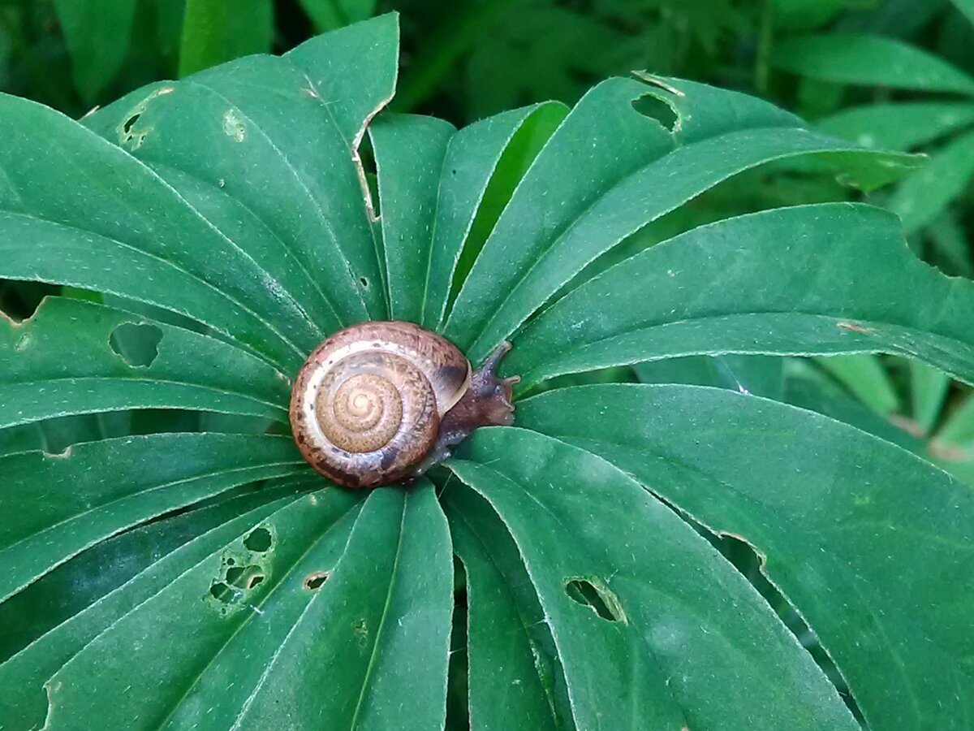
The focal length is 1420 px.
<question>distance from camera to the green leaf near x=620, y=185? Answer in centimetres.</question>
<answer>Its depth is about 15.9 centimetres.</answer>
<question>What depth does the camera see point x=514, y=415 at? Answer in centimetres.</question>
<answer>Looks like 15.7 centimetres.</answer>
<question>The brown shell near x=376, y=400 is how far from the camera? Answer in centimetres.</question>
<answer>Its depth is about 15.7 centimetres.</answer>
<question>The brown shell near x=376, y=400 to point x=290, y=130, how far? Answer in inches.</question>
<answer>They're about 1.3 inches apart.</answer>
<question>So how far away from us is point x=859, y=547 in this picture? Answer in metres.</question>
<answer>Somewhere near 0.138 metres.</answer>
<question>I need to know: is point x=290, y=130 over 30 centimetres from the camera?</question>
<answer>no</answer>
